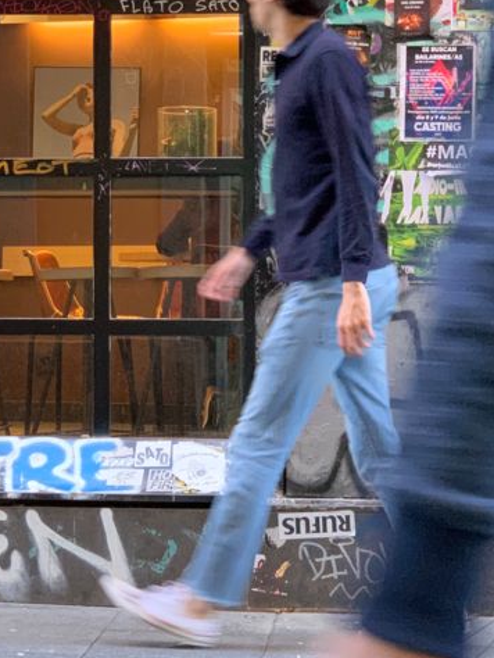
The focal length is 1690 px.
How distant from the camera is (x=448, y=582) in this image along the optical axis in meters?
1.47

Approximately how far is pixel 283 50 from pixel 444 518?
3.62m

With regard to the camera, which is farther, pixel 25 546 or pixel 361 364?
pixel 25 546

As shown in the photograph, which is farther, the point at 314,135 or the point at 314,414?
the point at 314,414

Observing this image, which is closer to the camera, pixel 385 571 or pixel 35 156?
pixel 385 571

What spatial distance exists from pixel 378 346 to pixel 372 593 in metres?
3.28

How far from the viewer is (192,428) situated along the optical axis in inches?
252

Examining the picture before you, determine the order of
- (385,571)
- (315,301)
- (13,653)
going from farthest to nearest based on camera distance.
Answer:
(13,653) → (315,301) → (385,571)

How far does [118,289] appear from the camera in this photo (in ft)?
21.1

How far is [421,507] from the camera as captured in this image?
4.78 feet

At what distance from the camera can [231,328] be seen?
251 inches

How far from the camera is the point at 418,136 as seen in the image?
617cm

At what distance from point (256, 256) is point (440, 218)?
137cm

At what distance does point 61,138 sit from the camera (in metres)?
6.43

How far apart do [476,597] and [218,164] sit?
4.90 metres

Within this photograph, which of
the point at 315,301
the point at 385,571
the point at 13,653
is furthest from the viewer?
the point at 13,653

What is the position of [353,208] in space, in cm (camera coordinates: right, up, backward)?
(29, 32, -458)

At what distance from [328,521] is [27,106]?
1.93m

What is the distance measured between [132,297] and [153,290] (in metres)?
0.08

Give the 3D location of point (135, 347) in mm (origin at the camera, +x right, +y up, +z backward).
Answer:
(-424, -71, -6425)

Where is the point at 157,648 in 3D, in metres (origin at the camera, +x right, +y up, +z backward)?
(-0.30, -1.09, -5.72)

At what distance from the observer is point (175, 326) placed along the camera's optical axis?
6.40 m

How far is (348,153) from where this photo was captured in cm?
460
